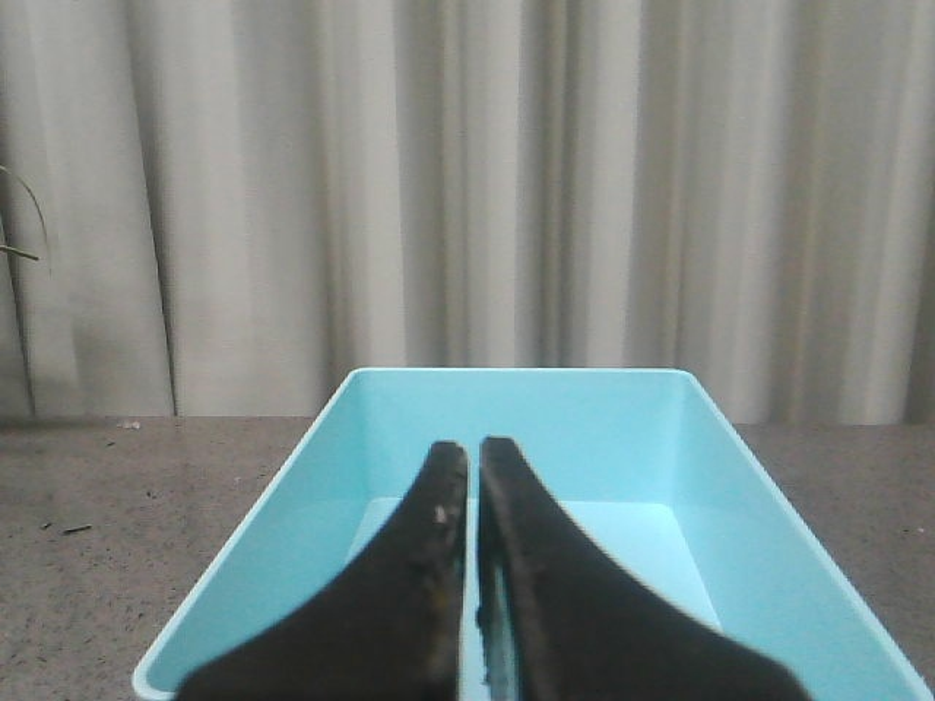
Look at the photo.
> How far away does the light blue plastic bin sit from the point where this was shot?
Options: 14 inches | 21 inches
21 inches
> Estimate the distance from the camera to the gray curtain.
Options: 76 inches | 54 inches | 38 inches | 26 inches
26 inches
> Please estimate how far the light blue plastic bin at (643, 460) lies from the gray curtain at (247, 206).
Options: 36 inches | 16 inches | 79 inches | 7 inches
16 inches
